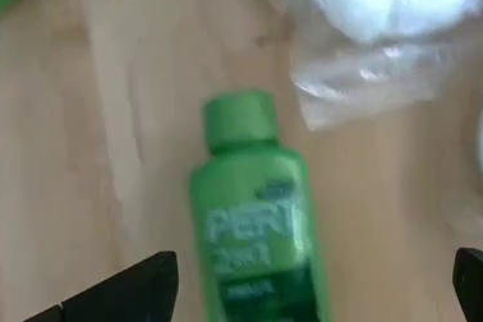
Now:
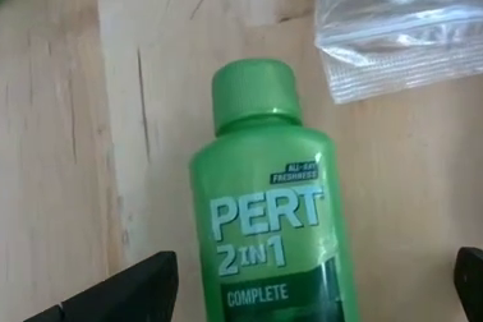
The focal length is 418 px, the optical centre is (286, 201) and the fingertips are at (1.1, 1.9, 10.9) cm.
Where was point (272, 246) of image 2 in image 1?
[258, 249]
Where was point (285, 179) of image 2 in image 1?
[268, 194]
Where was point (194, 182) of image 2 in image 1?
[192, 196]
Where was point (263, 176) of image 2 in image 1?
[250, 192]
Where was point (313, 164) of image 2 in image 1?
[291, 181]
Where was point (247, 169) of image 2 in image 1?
[237, 186]
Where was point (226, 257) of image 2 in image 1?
[222, 258]
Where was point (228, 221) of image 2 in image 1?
[222, 229]
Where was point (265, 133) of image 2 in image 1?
[251, 156]
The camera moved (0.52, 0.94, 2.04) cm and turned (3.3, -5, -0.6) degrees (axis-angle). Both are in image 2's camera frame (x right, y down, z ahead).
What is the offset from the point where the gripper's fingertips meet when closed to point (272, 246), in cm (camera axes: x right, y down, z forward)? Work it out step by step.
In image 1: (258, 249)
Lens distortion: small
Without the rotation = (258, 249) rotated by (-3.3, 5, 0.6) degrees = (294, 273)
Shift in y = 273 − 246 = 27 px
Pixels from centre = 273 − 201 = 72 px
Depth = (focal length × move down − pixels from centre × move ahead) ÷ shift = (418 × 0.94 − 72 × 2.04) ÷ 27 = (392.92 − 146.88) ÷ 27 = 246.04 ÷ 27 = 9.1 cm
Right of the camera = (x − centre x) × depth ÷ focal length = (272 − 286) × 9.1 ÷ 418 = -0.3 cm
Down from the camera = (y − centre y) × depth ÷ focal length = (246 − 201) × 9.1 ÷ 418 = 1.0 cm
Offset = (right, down, depth) − fingertips = (-0.3, 1.0, 9.1) − (1.1, 1.9, 10.9) = (-1.4, -0.9, -1.8) cm
Between the fingers? maybe
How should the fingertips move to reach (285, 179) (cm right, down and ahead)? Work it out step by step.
In image 1: (268, 194)
Lens distortion: small
Without the rotation = (268, 194) rotated by (-3.3, 5, 0.6) degrees = (304, 218)
Shift in y = 218 − 179 = 39 px
Pixels from centre = 218 − 201 = 17 px
Depth = (focal length × move down − pixels from centre × move ahead) ÷ shift = (418 × 0.94 − 17 × 2.04) ÷ 39 = (392.92 − 34.68) ÷ 39 = 358.24 ÷ 39 = 9.2 cm
Right of the camera = (x − centre x) × depth ÷ focal length = (285 − 286) × 9.2 ÷ 418 = 0.0 cm
Down from the camera = (y − centre y) × depth ÷ focal length = (179 − 201) × 9.2 ÷ 418 = -0.5 cm
Offset = (right, down, depth) − fingertips = (0.0, -0.5, 9.2) − (1.1, 1.9, 10.9) = (-1.1, -2.4, -1.7) cm
Between the fingers? no
